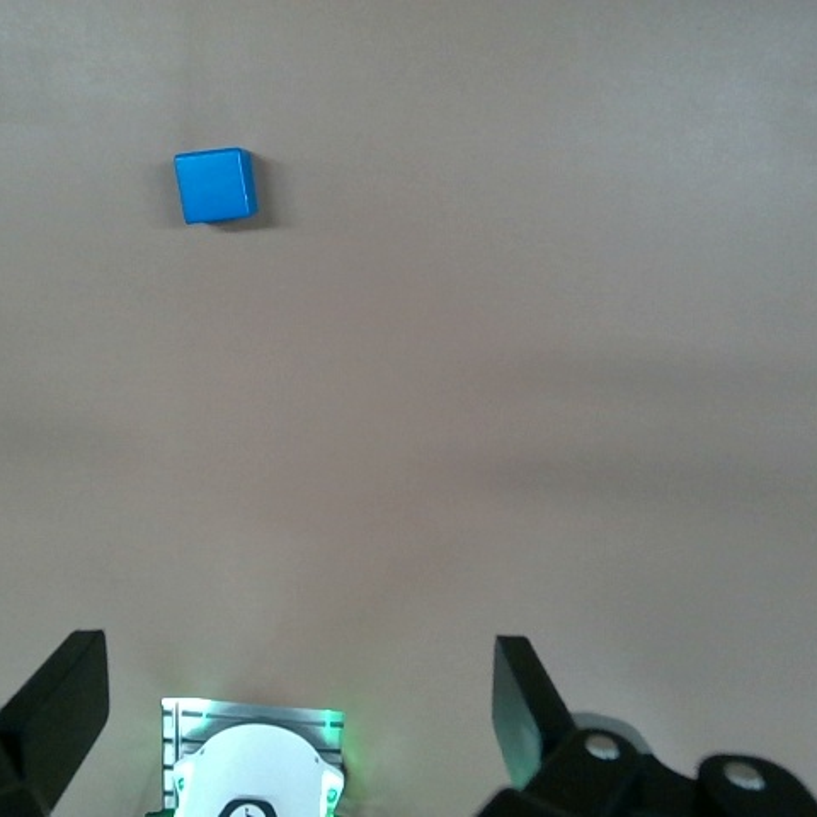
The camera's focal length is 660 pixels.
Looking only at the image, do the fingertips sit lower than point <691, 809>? no
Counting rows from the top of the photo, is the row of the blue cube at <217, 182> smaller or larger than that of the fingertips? smaller
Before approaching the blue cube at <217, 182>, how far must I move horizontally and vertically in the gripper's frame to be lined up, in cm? 8.5 cm left and 18.9 cm up
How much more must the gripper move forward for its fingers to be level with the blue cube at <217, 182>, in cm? 34.4 cm
